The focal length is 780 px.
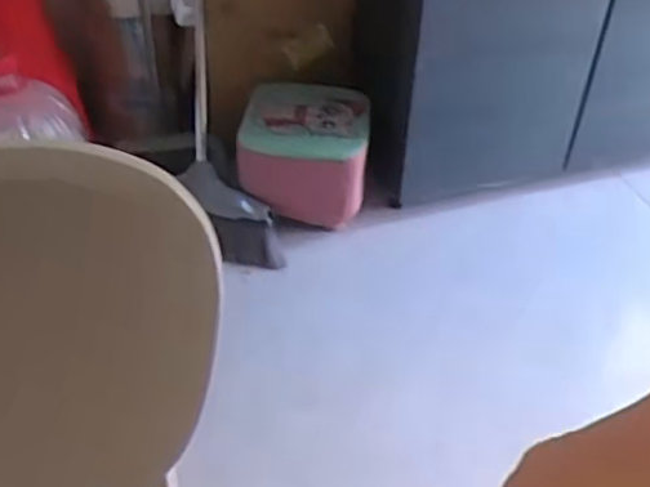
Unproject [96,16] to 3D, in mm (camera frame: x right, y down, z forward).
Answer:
(-485, -483, 1675)

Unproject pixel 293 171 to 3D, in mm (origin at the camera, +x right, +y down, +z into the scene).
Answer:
(-61, -138, 1511)

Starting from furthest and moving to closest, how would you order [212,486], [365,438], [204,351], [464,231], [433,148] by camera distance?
[433,148]
[464,231]
[365,438]
[212,486]
[204,351]

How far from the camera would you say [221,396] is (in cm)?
139.1

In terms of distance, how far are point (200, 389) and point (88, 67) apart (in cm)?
135.5

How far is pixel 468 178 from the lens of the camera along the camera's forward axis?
72.26 inches

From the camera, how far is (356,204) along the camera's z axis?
1.517 m

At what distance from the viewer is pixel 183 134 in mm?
1675

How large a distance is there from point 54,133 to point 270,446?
68.3 centimetres

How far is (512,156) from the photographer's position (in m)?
1.818

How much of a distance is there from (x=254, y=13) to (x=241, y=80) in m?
0.175

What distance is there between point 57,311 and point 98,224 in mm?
70

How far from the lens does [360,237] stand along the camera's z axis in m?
1.558

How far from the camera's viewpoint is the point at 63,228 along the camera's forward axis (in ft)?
1.625

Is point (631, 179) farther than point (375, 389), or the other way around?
point (631, 179)

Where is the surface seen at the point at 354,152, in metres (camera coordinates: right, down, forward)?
(0.055, -0.172, 1.477)

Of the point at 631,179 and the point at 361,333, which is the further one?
the point at 631,179

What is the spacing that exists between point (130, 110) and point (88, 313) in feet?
4.101

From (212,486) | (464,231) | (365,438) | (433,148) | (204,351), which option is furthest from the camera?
(433,148)

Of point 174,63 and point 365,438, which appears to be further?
point 174,63

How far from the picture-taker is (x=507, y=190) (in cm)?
163.6

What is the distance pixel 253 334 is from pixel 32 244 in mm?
984

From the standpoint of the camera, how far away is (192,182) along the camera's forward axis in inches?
60.41
